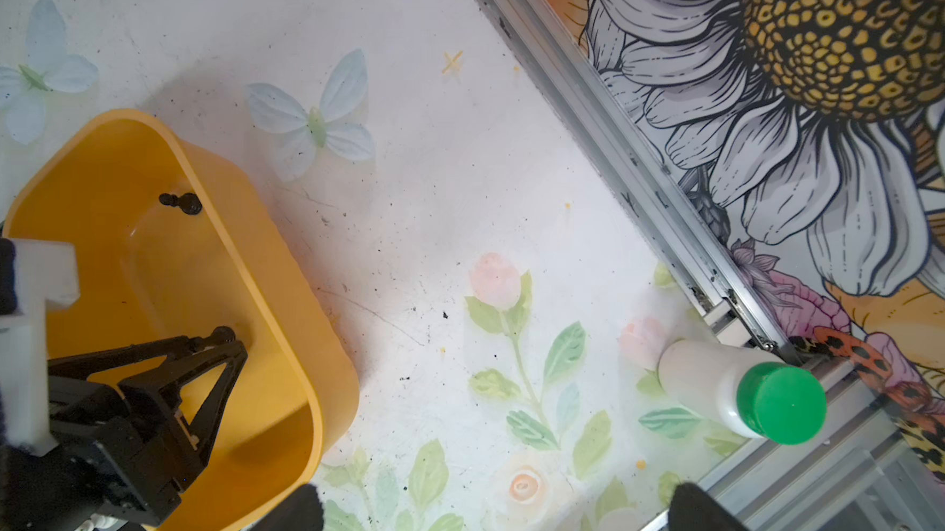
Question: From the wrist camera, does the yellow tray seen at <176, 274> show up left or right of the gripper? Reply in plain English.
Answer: For the yellow tray seen at <176, 274>, it's left.

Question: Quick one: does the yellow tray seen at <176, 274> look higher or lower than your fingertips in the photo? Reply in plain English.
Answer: In the photo, the yellow tray seen at <176, 274> appears higher than the fingertips.

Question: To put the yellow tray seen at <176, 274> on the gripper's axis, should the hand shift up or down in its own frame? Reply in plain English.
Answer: Shift down.

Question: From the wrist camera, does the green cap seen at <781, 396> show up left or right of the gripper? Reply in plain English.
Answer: For the green cap seen at <781, 396>, it's right.

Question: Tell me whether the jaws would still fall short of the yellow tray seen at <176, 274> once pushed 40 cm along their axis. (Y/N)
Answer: N

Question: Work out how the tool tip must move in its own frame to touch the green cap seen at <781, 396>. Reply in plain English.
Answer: Move 15.5 cm right, 4.2 cm down and 8.6 cm forward.

